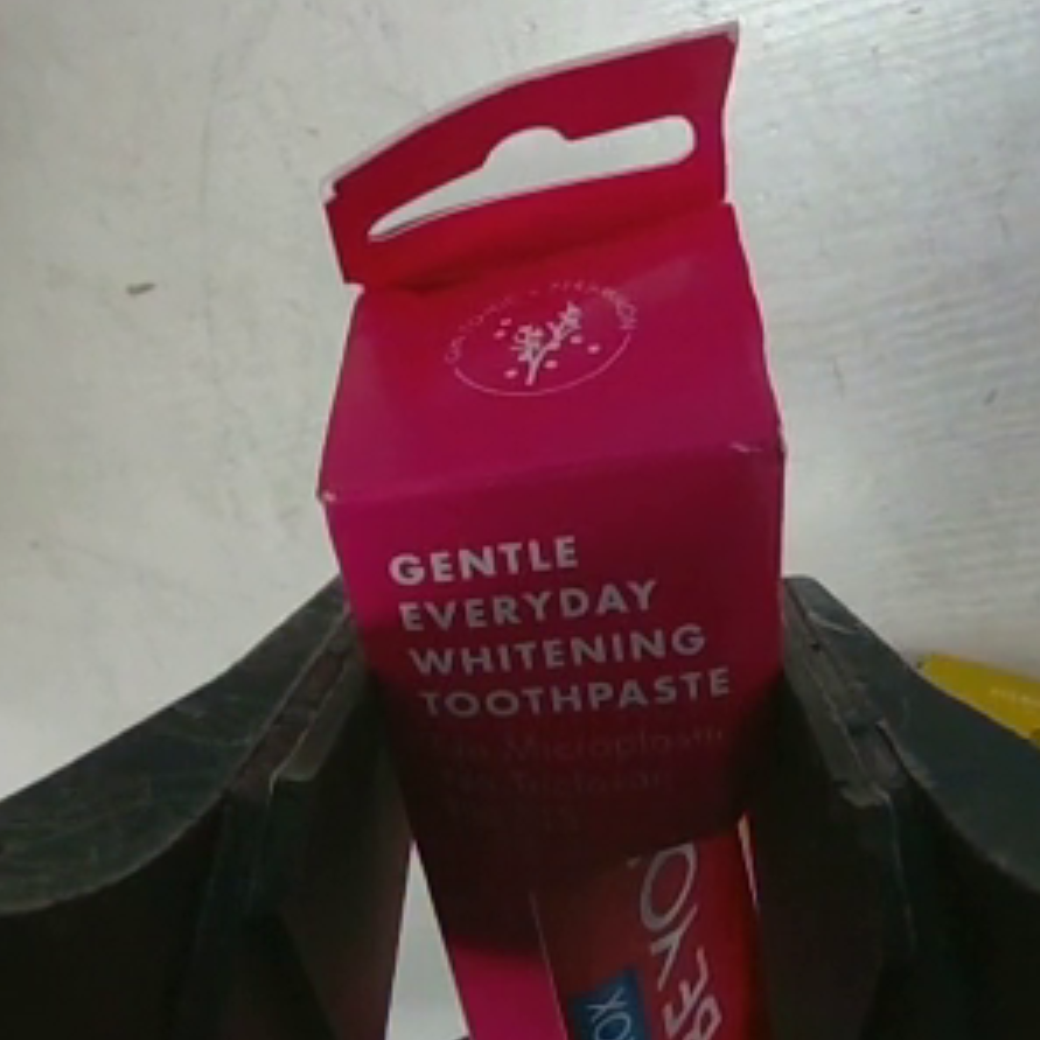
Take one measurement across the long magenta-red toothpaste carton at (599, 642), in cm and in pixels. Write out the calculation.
Actual span ≈ 3.3 cm
Opposite edges: (369, 653), (778, 635)
Span in the image = √((778 − 369)² + (653 − 635)²) = 409 px
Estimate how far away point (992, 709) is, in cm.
32.1
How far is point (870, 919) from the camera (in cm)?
7.9
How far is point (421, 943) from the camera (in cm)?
46.7
